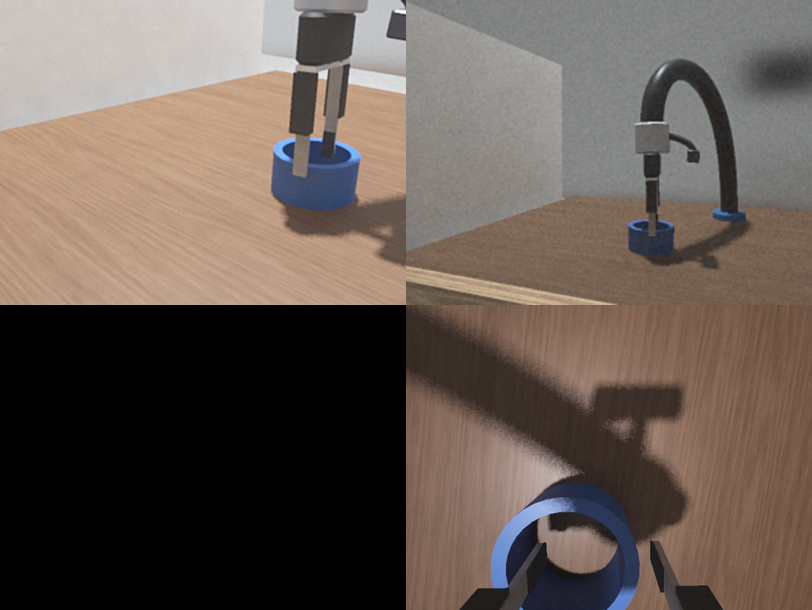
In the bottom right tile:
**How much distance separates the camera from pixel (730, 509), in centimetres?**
18.8 cm

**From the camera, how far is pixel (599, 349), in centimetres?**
17.3 cm

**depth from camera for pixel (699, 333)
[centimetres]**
17.5 cm

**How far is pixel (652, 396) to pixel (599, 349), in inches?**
2.2 in

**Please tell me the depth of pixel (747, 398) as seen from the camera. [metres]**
0.181 m

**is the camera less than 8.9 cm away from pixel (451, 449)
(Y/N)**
N

